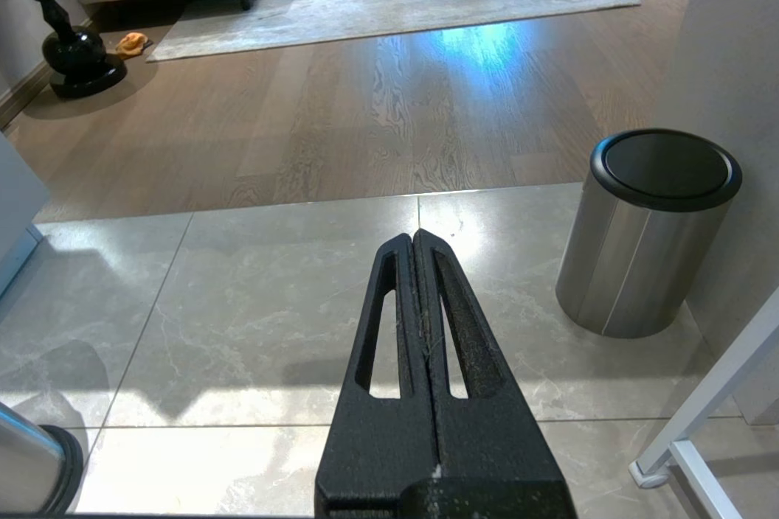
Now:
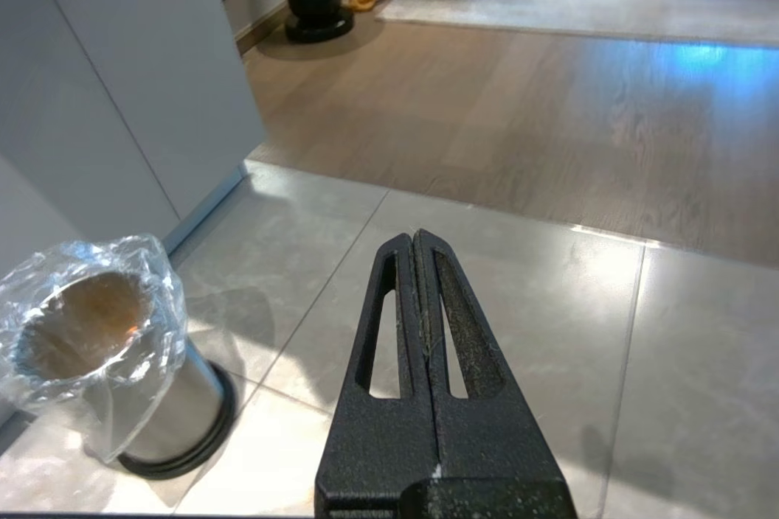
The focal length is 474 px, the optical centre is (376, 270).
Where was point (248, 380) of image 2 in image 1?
[88, 428]
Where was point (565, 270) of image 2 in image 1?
[361, 234]
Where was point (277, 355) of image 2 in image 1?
[115, 394]
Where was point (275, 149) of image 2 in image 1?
[68, 206]
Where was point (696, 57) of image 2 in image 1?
[429, 41]
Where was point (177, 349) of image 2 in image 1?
out of view
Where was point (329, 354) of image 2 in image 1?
[167, 375]
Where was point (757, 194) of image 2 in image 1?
[492, 136]
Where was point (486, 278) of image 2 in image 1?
[297, 261]
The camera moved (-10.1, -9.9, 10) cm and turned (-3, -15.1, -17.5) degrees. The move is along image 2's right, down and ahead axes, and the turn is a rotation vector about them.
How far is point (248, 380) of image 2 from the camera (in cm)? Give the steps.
Same point in image 1: (88, 428)
Lens distortion: small
With the camera's turn undone = (88, 428) rotated by (3, 15.1, 17.5) degrees = (214, 320)
Shift in y = 320 - 380 = -60 px
Pixels from centre = 320 - 270 = 50 px
Depth = (focal length * move down - pixels from centre * move ahead) / shift = (474 * (-9.9) - 50 * 10) / (-60) = (-4692.6 - 500) / (-60) = -5192.6 / (-60) = 86.5 cm
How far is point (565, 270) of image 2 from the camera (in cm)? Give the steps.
Same point in image 1: (361, 234)
Lens distortion: small
With the camera's turn undone = (361, 234) rotated by (3, 15.1, 17.5) degrees = (502, 224)
Shift in x = 502 - 565 = -63 px
Pixels from centre = 502 - 376 = 126 px
Depth = (focal length * move right - pixels from centre * move ahead) / shift = (474 * (-10.1) - 126 * 10) / (-63) = (-4787.4 - 1260) / (-63) = -6047.4 / (-63) = 96.0 cm
